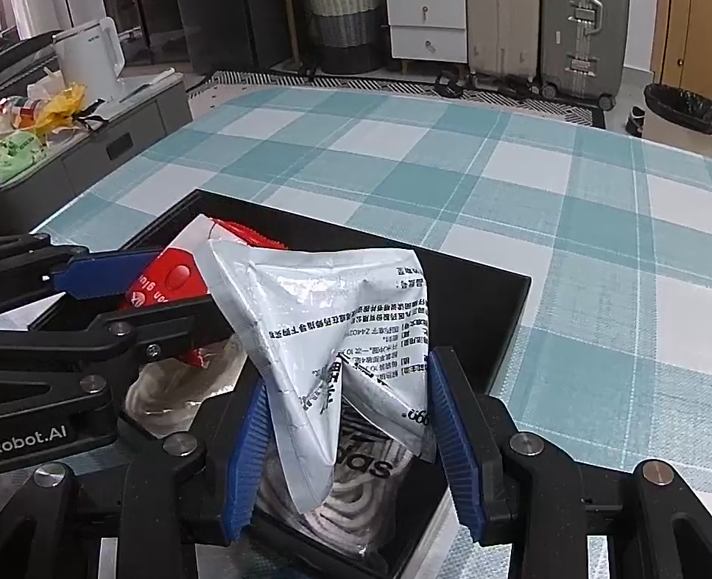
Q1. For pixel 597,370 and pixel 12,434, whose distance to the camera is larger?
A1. pixel 597,370

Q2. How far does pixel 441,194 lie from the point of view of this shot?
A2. 35.9 cm

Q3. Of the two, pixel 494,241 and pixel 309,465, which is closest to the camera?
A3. pixel 309,465

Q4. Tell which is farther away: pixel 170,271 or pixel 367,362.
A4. pixel 170,271

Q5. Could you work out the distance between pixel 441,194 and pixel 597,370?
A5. 19.5 cm

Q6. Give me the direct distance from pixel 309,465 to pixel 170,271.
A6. 10.3 cm

